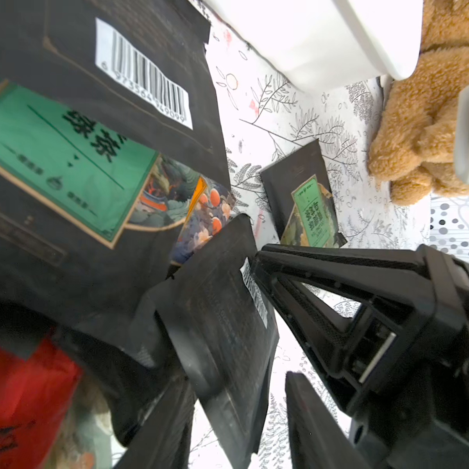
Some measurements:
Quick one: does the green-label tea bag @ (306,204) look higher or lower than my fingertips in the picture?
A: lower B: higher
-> B: higher
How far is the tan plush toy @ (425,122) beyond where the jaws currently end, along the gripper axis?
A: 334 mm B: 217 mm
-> B: 217 mm
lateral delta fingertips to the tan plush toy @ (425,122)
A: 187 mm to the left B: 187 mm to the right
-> B: 187 mm to the right
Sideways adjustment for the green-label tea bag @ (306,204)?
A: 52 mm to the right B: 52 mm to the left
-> A: 52 mm to the right
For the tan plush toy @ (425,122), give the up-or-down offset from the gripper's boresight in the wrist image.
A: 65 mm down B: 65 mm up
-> B: 65 mm up
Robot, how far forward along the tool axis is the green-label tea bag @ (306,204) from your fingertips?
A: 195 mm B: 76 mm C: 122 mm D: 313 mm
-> C: 122 mm
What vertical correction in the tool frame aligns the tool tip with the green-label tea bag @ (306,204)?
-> 20 mm up.
